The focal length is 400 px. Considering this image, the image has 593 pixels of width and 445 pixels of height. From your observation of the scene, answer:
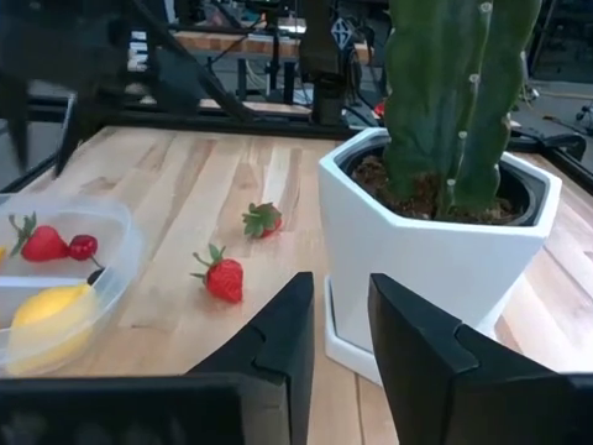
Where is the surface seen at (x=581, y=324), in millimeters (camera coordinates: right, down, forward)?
(239, 85, 326)

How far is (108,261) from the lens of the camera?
362 mm

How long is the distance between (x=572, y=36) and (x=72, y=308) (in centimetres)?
512.8

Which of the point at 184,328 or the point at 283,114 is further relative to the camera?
the point at 283,114

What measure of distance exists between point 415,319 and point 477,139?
0.157 m

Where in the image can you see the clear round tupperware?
(122, 252)

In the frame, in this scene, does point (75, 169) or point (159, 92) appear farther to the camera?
point (75, 169)

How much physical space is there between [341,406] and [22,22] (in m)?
0.273

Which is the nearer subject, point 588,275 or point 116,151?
point 588,275

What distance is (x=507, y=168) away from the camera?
0.821ft

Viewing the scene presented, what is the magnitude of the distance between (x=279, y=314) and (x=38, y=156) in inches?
23.05

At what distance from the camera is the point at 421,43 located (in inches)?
7.64

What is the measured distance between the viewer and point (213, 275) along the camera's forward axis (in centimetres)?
32.3

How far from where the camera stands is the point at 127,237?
1.035 ft

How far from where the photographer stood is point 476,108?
0.196 m

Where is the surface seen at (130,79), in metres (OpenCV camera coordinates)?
(-0.103, -0.089, 0.256)

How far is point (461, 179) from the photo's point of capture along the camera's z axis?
21.4 cm

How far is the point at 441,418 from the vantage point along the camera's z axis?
0.065 metres
